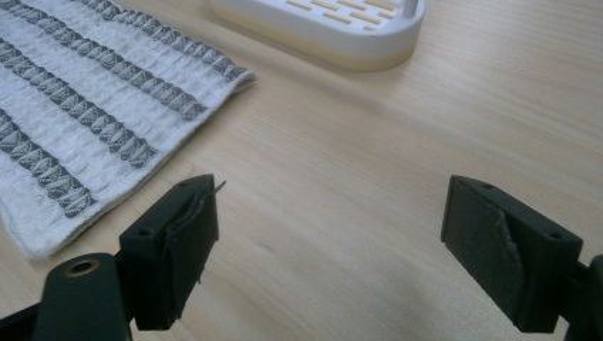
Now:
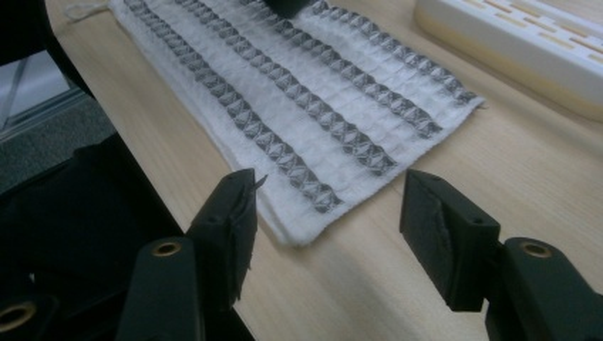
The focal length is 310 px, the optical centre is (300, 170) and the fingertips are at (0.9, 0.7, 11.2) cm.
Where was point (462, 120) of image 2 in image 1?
[227, 95]
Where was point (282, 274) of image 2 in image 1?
[23, 280]
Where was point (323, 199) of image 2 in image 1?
[77, 203]
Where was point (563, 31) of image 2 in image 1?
[345, 8]
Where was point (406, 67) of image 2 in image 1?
[183, 56]
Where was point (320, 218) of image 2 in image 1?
[69, 223]
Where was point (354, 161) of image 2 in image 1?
[118, 158]
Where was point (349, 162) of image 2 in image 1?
[112, 161]
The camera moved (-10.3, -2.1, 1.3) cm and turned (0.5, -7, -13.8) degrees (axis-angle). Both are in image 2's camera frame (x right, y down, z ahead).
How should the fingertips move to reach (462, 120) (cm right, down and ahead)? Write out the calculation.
Match in image 1: (227, 95)
Lens distortion: small
Corrected for the turn = (227, 95) rotated by (-0.5, 7, 13.8) degrees = (285, 89)
Parallax in x = 285 - 462 = -177 px
Pixels from centre = 285 - 300 = -15 px
Depth = (focal length × move right - pixels from centre × move ahead) / parallax = (310 × (-10.3) - (-15) × 1.3) / (-177) = (-3193 - (-19.5)) / (-177) = -3173.5 / (-177) = 17.9 cm
Right of the camera = (x - centre x) × depth / focal length = (462 - 300) × 17.9 / 310 = 9.4 cm
Down from the camera = (y - centre y) × depth / focal length = (120 - 170) × 17.9 / 310 = -2.9 cm
Offset = (right, down, depth) - fingertips = (9.4, -2.9, 17.9) - (0.9, 0.7, 11.2) = (8.5, -3.6, 6.7) cm
Between the fingers? no
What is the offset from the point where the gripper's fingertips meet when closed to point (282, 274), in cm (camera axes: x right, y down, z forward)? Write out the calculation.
Match in image 1: (23, 280)
Lens distortion: small
Corrected for the turn = (23, 280) rotated by (-0.5, 7, 13.8) degrees = (68, 214)
Parallax in x = 68 - 282 = -214 px
Pixels from centre = 68 - 300 = -232 px
Depth = (focal length × move right - pixels from centre × move ahead) / parallax = (310 × (-10.3) - (-232) × 1.3) / (-214) = (-3193 - (-301.6)) / (-214) = -2891.4 / (-214) = 13.5 cm
Right of the camera = (x - centre x) × depth / focal length = (282 - 300) × 13.5 / 310 = -0.8 cm
Down from the camera = (y - centre y) × depth / focal length = (274 - 170) × 13.5 / 310 = 4.5 cm
Offset = (right, down, depth) - fingertips = (-0.8, 4.5, 13.5) - (0.9, 0.7, 11.2) = (-1.7, 3.8, 2.3) cm
Between the fingers? no
